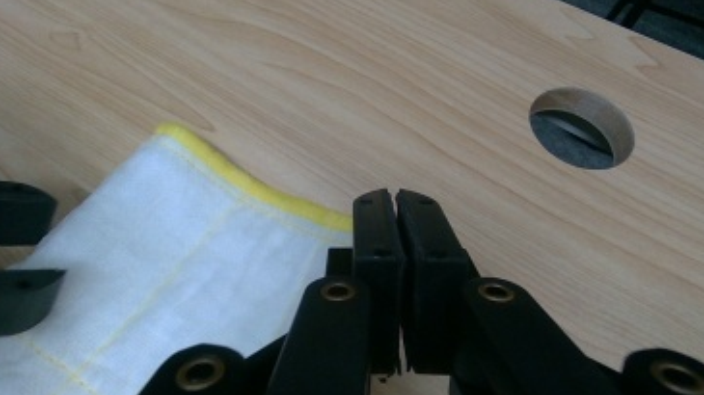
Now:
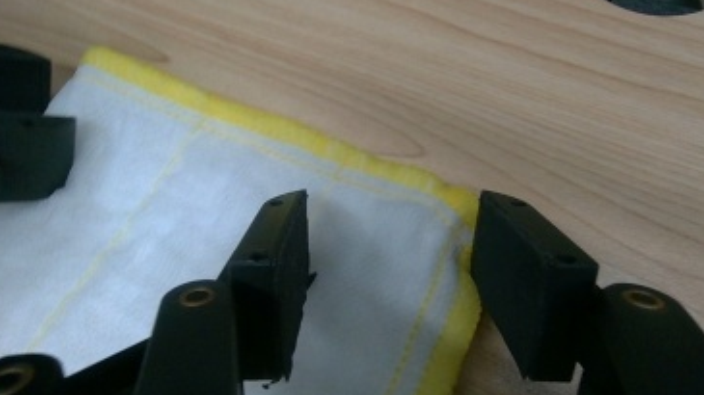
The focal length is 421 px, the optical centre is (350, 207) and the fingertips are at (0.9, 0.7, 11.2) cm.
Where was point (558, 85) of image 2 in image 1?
[500, 206]
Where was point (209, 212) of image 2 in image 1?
[238, 267]
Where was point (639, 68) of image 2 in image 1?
[557, 203]
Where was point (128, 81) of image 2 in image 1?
[197, 158]
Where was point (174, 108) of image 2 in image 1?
[226, 185]
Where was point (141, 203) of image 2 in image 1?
[189, 252]
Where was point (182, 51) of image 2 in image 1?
[226, 124]
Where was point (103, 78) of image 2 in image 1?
[178, 149]
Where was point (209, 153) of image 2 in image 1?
[245, 222]
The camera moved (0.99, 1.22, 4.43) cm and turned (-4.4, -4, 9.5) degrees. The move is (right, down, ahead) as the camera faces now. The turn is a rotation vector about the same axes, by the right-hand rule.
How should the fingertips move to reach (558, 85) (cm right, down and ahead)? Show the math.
In image 1: (500, 206)
Lens distortion: small
With the camera's turn undone = (500, 206) rotated by (4.4, 4, -9.5) degrees = (530, 145)
Parallax in y = 145 - 85 = 60 px
Pixels from centre = 145 - 207 = -62 px
Depth = (focal length · move down - pixels from centre · move ahead) / parallax = (421 · 1.22 - (-62) · 4.43) / 60 = (513.62 - (-274.66)) / 60 = 788.28 / 60 = 13.1 cm
Right of the camera = (x - centre x) · depth / focal length = (558 - 350) · 13.1 / 421 = 6.5 cm
Down from the camera = (y - centre y) · depth / focal length = (85 - 207) · 13.1 / 421 = -3.8 cm
From the fingertips = (right, down, depth) - fingertips = (6.5, -3.8, 13.1) - (0.9, 0.7, 11.2) = (5.6, -4.5, 1.9) cm
Between the fingers? no
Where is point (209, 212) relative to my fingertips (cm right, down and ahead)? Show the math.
In image 1: (238, 267)
Lens distortion: small
With the camera's turn undone = (238, 267) rotated by (4.4, 4, -9.5) degrees = (278, 249)
Parallax in x = 278 - 209 = 69 px
Pixels from centre = 278 - 350 = -72 px
Depth = (focal length · move right - pixels from centre · move ahead) / parallax = (421 · 0.99 - (-72) · 4.43) / 69 = (416.79 - (-318.96)) / 69 = 735.75 / 69 = 10.7 cm
Right of the camera = (x - centre x) · depth / focal length = (209 - 350) · 10.7 / 421 = -3.6 cm
Down from the camera = (y - centre y) · depth / focal length = (212 - 207) · 10.7 / 421 = 0.1 cm
From the fingertips = (right, down, depth) - fingertips = (-3.6, 0.1, 10.7) - (0.9, 0.7, 11.2) = (-4.5, -0.6, -0.5) cm
Between the fingers? maybe
